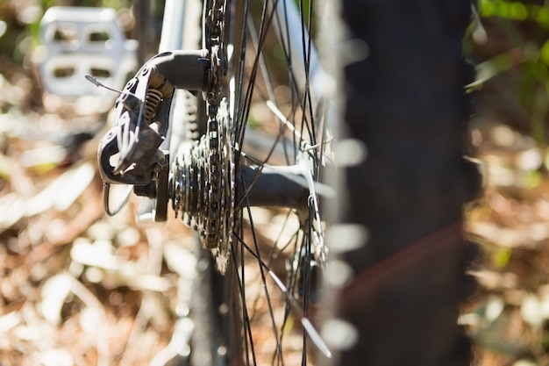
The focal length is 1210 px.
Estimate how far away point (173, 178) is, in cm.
71.8
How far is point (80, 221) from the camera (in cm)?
124.5
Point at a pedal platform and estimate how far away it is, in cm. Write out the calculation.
Position in the image: (83, 50)
Endpoints: (39, 47), (136, 56)
Size in the image = √((136 − 39)² + (56 − 47)²) = 97 px
True size ≈ 9.8 cm
Depth = focal length × true size / size in the image = 1210 × 9.8 / 97 = 122.2 cm
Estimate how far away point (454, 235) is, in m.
0.55
